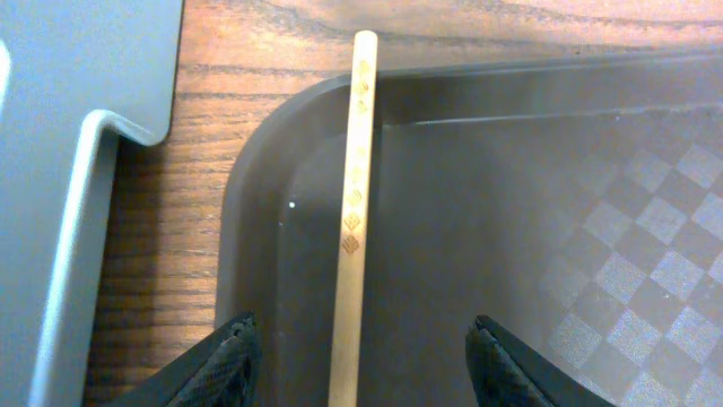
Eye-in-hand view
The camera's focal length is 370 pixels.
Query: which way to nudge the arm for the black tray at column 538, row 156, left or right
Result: right
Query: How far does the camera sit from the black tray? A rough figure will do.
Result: 129 mm
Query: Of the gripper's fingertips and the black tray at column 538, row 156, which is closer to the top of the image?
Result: the black tray at column 538, row 156
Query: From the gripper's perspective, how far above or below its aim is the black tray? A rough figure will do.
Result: up by 30 mm
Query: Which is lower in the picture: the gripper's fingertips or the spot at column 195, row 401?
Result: the spot at column 195, row 401
